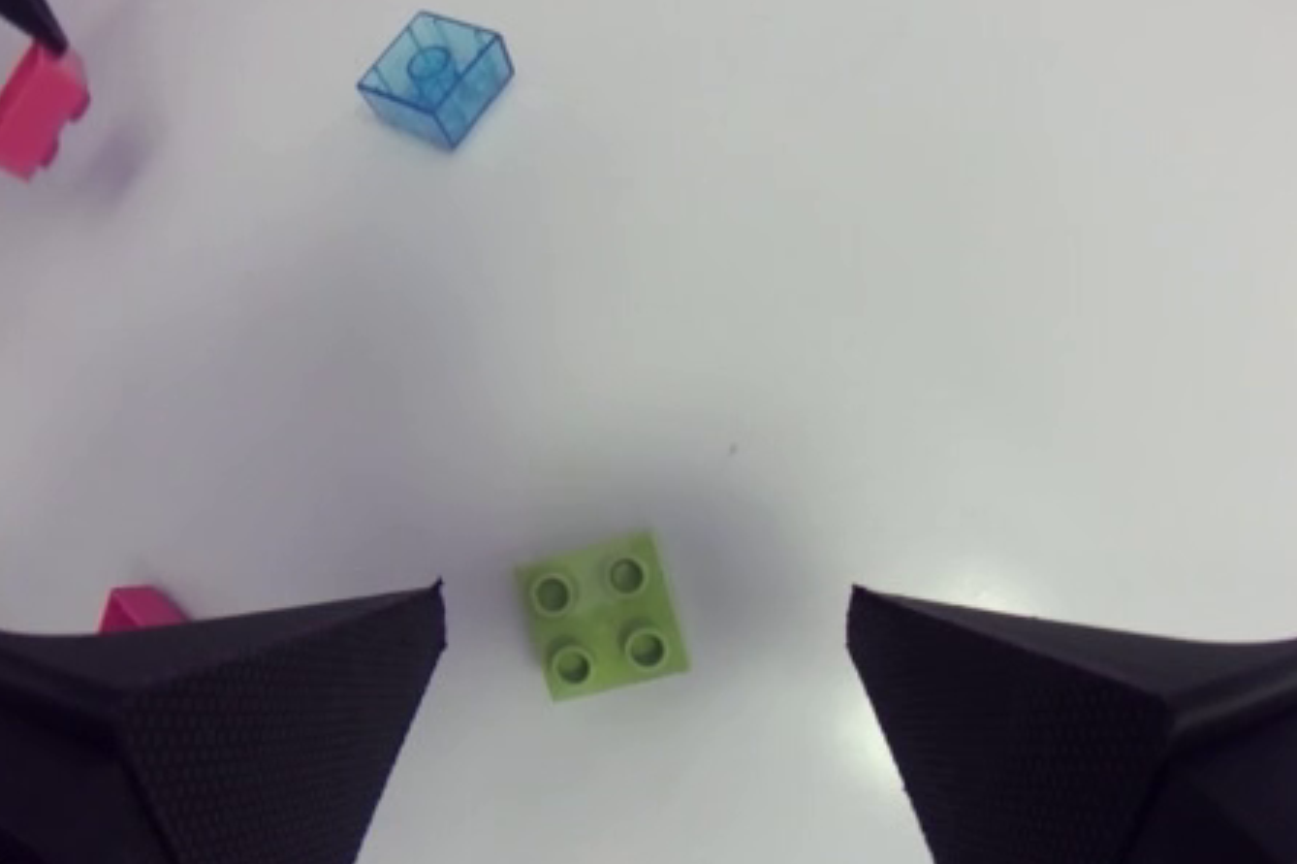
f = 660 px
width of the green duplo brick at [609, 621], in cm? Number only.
3.2
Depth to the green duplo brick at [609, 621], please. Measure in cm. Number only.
13.8
